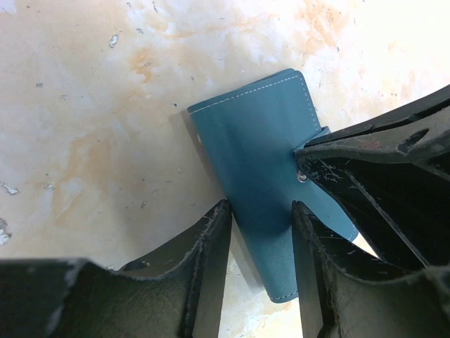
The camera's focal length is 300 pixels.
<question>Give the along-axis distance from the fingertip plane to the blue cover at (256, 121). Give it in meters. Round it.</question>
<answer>About 0.03 m</answer>
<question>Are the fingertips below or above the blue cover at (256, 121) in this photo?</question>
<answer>Below</answer>
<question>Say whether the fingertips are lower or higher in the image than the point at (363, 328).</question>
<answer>Higher</answer>
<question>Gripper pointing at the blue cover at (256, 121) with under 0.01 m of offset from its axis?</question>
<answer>No</answer>
